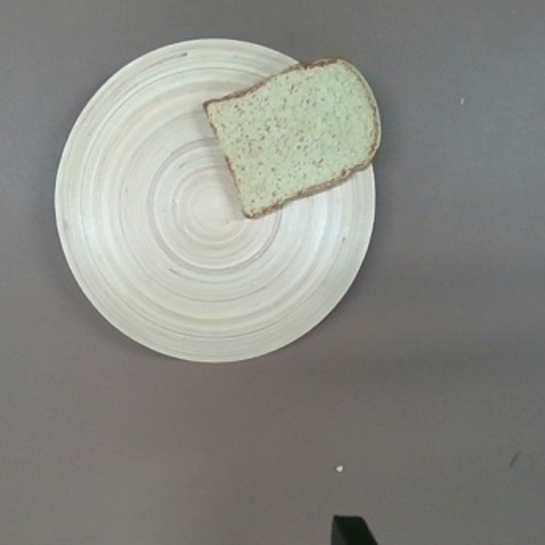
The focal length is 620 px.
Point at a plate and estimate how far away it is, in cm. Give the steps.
Pixel: (206, 284)
Edge pixels: (117, 74), (301, 335)
Size in pixels = √((301 - 117)² + (335 - 74)²) = 319 px
True size ≈ 30.6 cm
Depth = focal length × true size / size in pixels = 620 × 30.6 / 319 = 59.5 cm
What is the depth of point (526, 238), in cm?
62.2
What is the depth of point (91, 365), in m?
0.661
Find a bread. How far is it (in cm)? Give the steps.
Pixel: (301, 129)
Edge pixels: (226, 161), (375, 100)
Size in pixels = √((375 - 226)² + (161 - 100)²) = 161 px
True size ≈ 14.3 cm
Depth = focal length × true size / size in pixels = 620 × 14.3 / 161 = 55.1 cm
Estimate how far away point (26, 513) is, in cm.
69.2
